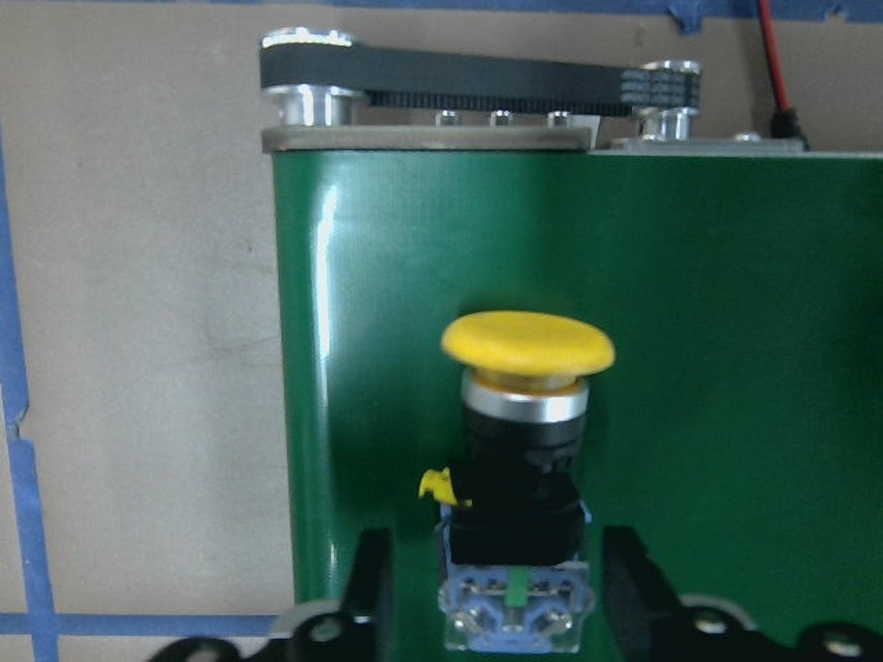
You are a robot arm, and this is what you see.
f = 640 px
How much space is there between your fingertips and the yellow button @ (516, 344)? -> 2.2 in
